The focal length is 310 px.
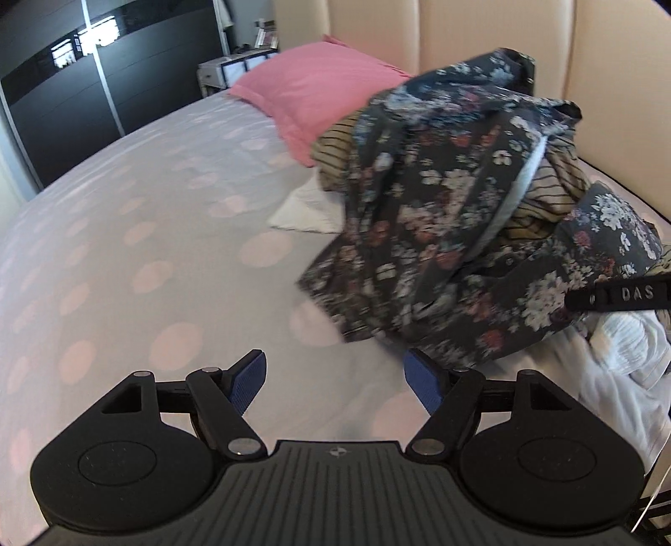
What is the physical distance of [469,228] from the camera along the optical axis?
0.222 meters

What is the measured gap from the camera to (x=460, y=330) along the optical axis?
23.4 centimetres

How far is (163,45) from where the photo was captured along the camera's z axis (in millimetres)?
1402

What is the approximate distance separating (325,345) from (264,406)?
86mm

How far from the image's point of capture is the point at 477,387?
8.6cm

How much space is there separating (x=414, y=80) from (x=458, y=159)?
114 mm

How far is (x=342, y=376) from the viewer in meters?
0.289

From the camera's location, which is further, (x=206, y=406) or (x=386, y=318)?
(x=386, y=318)

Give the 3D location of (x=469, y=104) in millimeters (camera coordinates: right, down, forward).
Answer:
(133, -180, 260)

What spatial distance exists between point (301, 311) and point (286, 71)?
2.511ft

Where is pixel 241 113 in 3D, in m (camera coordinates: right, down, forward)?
(-0.312, -0.548, 0.873)

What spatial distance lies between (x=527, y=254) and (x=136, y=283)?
497mm

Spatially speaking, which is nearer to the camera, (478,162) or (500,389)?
(500,389)

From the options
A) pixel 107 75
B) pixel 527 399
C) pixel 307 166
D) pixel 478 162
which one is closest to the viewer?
pixel 527 399

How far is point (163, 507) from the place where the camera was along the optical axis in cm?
3.8

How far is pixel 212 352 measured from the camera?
316 mm

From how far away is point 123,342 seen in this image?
329 millimetres

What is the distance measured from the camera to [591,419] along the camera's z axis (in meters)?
0.056

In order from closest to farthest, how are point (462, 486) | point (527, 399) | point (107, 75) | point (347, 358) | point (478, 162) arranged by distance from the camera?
point (462, 486) → point (527, 399) → point (478, 162) → point (347, 358) → point (107, 75)

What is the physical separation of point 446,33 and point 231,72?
111.0 cm

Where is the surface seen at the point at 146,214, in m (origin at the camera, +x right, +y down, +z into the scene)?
(-0.377, -0.134, 0.524)

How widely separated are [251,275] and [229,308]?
0.180 feet

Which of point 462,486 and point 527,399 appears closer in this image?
point 462,486
